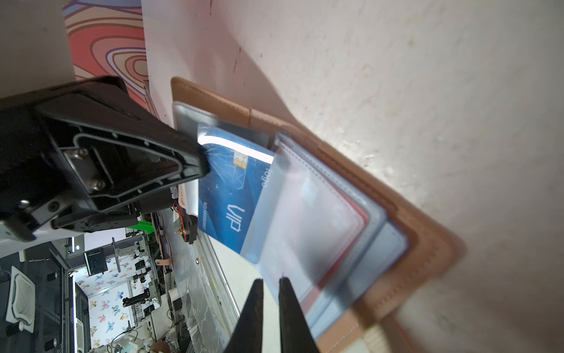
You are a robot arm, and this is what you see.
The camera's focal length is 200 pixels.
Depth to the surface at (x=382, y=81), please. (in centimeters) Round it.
6
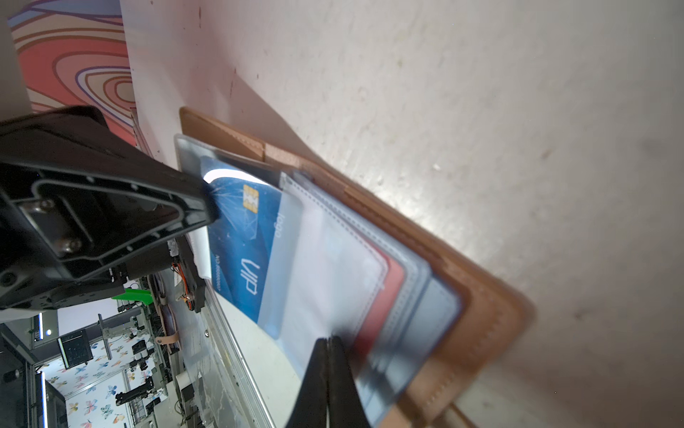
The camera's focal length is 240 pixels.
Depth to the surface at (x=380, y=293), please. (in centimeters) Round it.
8
